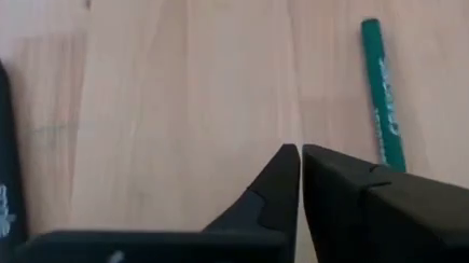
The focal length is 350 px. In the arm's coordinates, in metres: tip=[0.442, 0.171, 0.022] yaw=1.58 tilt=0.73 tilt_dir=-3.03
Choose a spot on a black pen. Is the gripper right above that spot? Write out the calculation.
Black pen: pixel (0, 124)
Spot straight below the gripper: (299, 184)
Offset right in the picture ≈ -0.126 m
Offset up in the picture ≈ 0.025 m
Picture right, in the arm's axes = (cos(yaw), sin(yaw)) = (cos(1.58), sin(1.58)) = (-0.009, 1.000)
Picture up, in the arm's axes = (-sin(yaw), cos(yaw)) = (-1.000, -0.009)
Move = offset right * picture right + offset up * picture up = -0.126 * (-0.009, 1.000) + 0.025 * (-1.000, -0.009) = (-0.024, -0.126) m
Target = tip + move = (0.442, 0.171) + (-0.024, -0.126) = (0.418, 0.045) m
Length of the move = sqrt((-0.024)^2 + (-0.126)^2) = 0.128 m
Lined up (within 0.02 m)? 0.128 >= 0.02, so no
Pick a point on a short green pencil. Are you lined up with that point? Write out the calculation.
Short green pencil: pixel (371, 33)
Spot straight below the gripper: (299, 184)
Offset right in the picture ≈ 0.034 m
Offset up in the picture ≈ 0.065 m
Picture right, in the arm's axes = (cos(yaw), sin(yaw)) = (cos(1.58), sin(1.58)) = (-0.009, 1.000)
Picture up, in the arm's axes = (-sin(yaw), cos(yaw)) = (-1.000, -0.009)
Move = offset right * picture right + offset up * picture up = 0.034 * (-0.009, 1.000) + 0.065 * (-1.000, -0.009) = (-0.065, 0.033) m
Target = tip + move = (0.442, 0.171) + (-0.065, 0.033) = (0.377, 0.204) m
Length of the move = sqrt((-0.065)^2 + 0.033^2) = 0.073 m
Lined up (within 0.02 m)? 0.073 >= 0.02, so no
